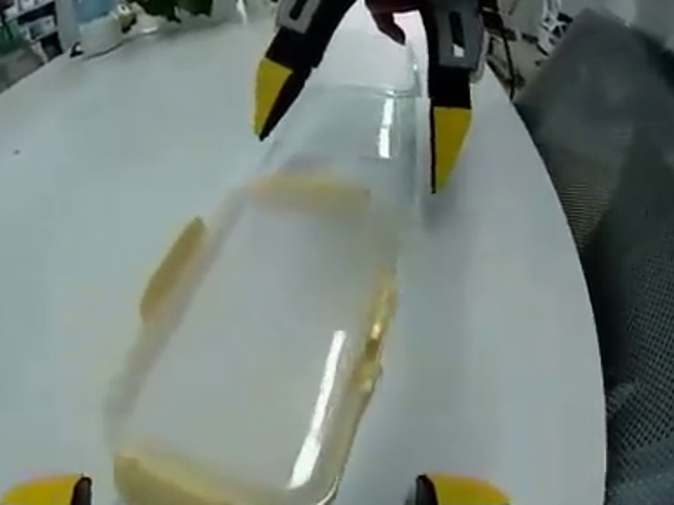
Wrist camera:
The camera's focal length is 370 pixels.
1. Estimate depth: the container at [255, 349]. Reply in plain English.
The estimated depth of the container at [255, 349] from the camera is 164 mm.
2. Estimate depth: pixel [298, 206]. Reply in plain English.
The estimated depth of pixel [298, 206] from the camera is 234 mm.
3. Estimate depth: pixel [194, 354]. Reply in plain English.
The estimated depth of pixel [194, 354] from the camera is 161 mm.
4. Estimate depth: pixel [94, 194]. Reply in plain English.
The estimated depth of pixel [94, 194] from the camera is 254 mm.
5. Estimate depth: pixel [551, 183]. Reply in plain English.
The estimated depth of pixel [551, 183] from the camera is 272 mm.
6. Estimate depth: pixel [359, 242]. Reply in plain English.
The estimated depth of pixel [359, 242] from the camera is 212 mm.
